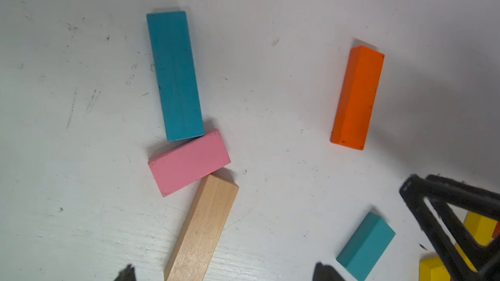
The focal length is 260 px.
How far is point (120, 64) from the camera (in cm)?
20.0
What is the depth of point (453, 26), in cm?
28.9
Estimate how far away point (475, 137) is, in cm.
30.9
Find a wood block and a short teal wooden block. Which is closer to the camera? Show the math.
Wood block: at (207, 216), depth ~ 21.3 cm
Short teal wooden block: at (369, 242), depth ~ 26.3 cm
Compare the depths: 21.3 < 26.3
Answer: wood block
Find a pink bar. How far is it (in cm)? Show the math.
Location: (183, 165)
Edges: (155, 179), (225, 146)
Span in the image = sqrt((225 - 155)**2 + (179 - 146)**2) = 77 px
Real span ~ 5.8 cm
Distance = focal length * real span / span in the image = 260 * 5.8 / 77 = 19.6 cm
